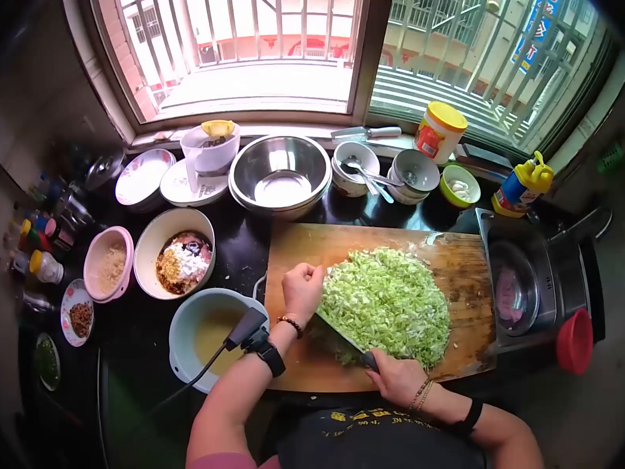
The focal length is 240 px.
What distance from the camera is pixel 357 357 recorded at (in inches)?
15.79

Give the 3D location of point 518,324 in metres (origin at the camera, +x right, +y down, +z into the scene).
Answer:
(0.726, 0.304, 0.559)

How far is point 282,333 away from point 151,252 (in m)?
0.390

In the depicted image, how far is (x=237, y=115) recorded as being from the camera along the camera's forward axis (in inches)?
24.13

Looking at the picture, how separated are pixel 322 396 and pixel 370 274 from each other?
26.5 cm

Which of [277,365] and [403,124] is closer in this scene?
[277,365]

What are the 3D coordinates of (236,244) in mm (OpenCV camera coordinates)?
(-180, 22, 551)

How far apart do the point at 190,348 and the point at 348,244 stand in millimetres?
389

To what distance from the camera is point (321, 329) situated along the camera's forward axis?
0.423 metres

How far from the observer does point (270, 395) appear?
0.389 m

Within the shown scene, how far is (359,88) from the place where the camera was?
1.584 feet

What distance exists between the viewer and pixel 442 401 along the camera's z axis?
0.251 m

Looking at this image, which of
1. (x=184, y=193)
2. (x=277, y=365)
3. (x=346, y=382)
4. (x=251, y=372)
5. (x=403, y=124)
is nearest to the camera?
(x=251, y=372)

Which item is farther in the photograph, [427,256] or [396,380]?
[427,256]

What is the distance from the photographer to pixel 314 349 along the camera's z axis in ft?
1.386

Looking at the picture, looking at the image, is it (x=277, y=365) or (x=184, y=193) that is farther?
(x=184, y=193)

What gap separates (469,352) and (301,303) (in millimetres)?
406

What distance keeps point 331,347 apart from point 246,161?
0.421 metres

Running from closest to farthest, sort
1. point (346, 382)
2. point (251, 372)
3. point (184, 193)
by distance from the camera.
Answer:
point (251, 372), point (346, 382), point (184, 193)

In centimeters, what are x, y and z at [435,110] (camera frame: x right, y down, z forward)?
(28.3, -29.3, 45.0)

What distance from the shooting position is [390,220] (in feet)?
2.228

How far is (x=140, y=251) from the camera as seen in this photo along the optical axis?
0.434 m

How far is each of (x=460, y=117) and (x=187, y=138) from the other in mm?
664
